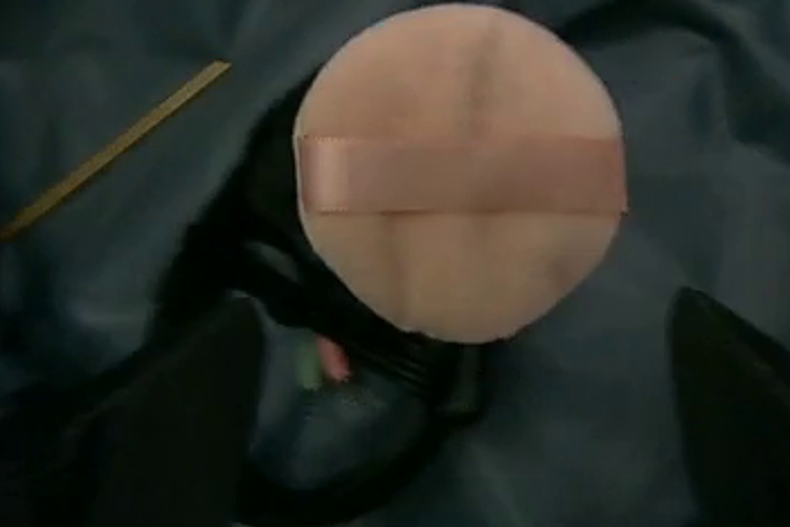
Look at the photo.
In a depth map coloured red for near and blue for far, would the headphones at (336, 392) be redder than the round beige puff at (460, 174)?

No

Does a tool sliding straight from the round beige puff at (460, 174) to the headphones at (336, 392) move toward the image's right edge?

No

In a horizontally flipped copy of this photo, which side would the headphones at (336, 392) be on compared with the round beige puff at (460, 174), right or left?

Right

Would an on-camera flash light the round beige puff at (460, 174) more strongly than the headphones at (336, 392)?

Yes

